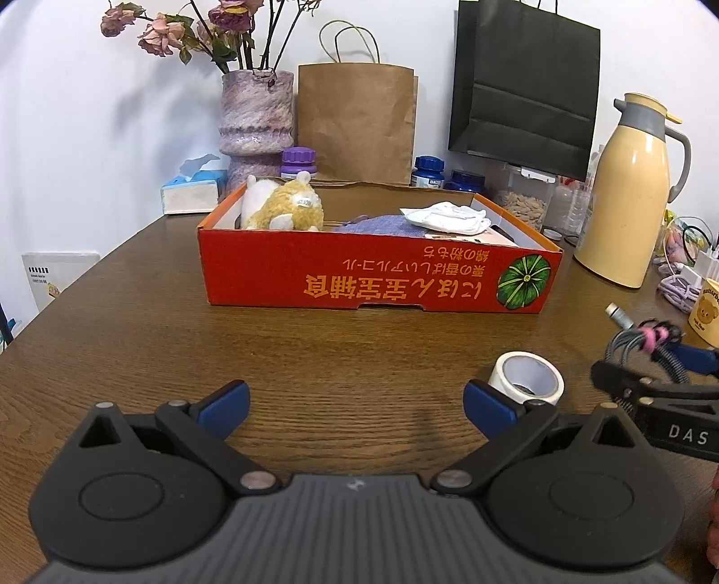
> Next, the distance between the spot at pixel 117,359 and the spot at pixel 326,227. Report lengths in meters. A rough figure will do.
0.33 m
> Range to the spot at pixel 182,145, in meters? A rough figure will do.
0.58 m
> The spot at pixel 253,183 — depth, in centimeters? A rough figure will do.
33 cm
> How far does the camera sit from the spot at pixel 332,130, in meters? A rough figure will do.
0.52 m
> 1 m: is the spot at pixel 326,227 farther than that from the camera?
No
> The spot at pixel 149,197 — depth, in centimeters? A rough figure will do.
63 cm
